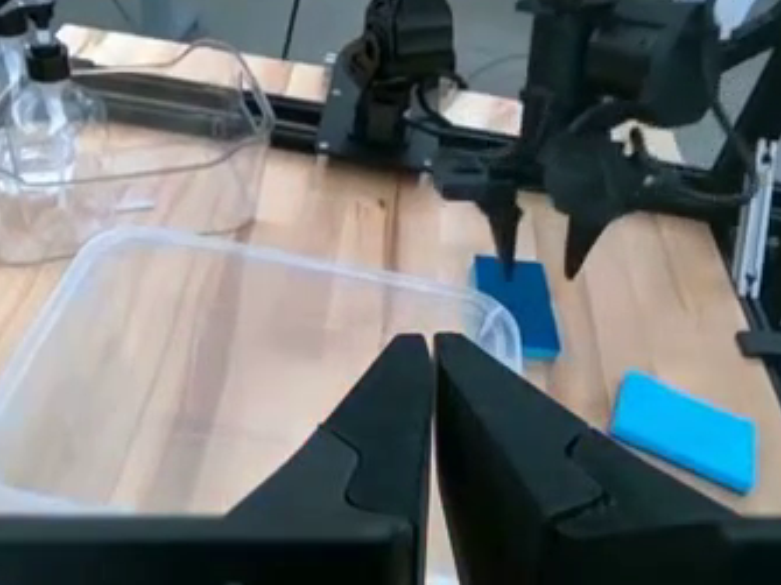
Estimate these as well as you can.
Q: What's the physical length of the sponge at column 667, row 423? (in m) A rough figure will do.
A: 0.11 metres
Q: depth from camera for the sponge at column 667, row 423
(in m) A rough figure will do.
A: 0.57 metres
